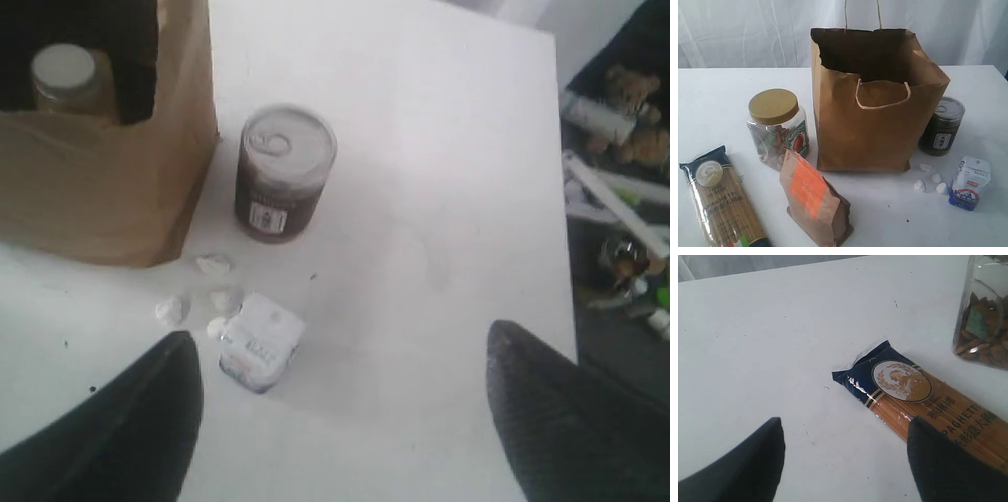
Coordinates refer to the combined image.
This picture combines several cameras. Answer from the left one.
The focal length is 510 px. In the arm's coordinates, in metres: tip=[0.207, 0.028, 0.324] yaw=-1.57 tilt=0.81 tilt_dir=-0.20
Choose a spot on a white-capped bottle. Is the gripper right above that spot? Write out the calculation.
White-capped bottle: at (72, 79)
Going straight down, the gripper lands at: (241, 439)
Gap right in the picture: about -0.132 m
Gap up in the picture: about 0.200 m
Picture right, in the arm's axes = (cos(yaw), sin(yaw)) = (cos(-1.57), sin(-1.57)) = (0.001, -1.000)
Picture up, in the arm's axes = (-sin(yaw), cos(yaw)) = (1.000, 0.001)
Move = gap right * picture right + gap up * picture up = -0.132 * (0.001, -1.000) + 0.200 * (1.000, 0.001) = (0.200, 0.132) m
Target = tip + move = (0.207, 0.028) + (0.200, 0.132) = (0.407, 0.160) m
Length of the move = sqrt(0.200^2 + 0.132^2) = 0.240 m
Lined up (within 0.02 m)? 0.240 >= 0.02, so no
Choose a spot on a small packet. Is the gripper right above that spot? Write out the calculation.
Small packet: at (259, 339)
Going straight down, the gripper lands at: (241, 439)
Gap right in the picture: about -0.001 m
Gap up in the picture: about 0.055 m
Picture right, in the arm's axes = (cos(yaw), sin(yaw)) = (cos(-1.57), sin(-1.57)) = (0.001, -1.000)
Picture up, in the arm's axes = (-sin(yaw), cos(yaw)) = (1.000, 0.001)
Move = gap right * picture right + gap up * picture up = -0.001 * (0.001, -1.000) + 0.055 * (1.000, 0.001) = (0.055, 0.001) m
Target = tip + move = (0.207, 0.028) + (0.055, 0.001) = (0.262, 0.029) m
Length of the move = sqrt(0.055^2 + 0.001^2) = 0.055 m
Lined up (within 0.02 m)? 0.055 >= 0.02, so no
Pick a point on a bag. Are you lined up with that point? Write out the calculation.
Bag: at (117, 178)
Going straight down, the gripper lands at: (241, 439)
Gap right in the picture: about -0.089 m
Gap up in the picture: about 0.118 m
Picture right, in the arm's axes = (cos(yaw), sin(yaw)) = (cos(-1.57), sin(-1.57)) = (0.001, -1.000)
Picture up, in the arm's axes = (-sin(yaw), cos(yaw)) = (1.000, 0.001)
Move = gap right * picture right + gap up * picture up = -0.089 * (0.001, -1.000) + 0.118 * (1.000, 0.001) = (0.118, 0.089) m
Target = tip + move = (0.207, 0.028) + (0.118, 0.089) = (0.325, 0.117) m
Length of the move = sqrt(0.118^2 + 0.089^2) = 0.148 m
Lined up (within 0.02 m)? 0.148 >= 0.02, so no
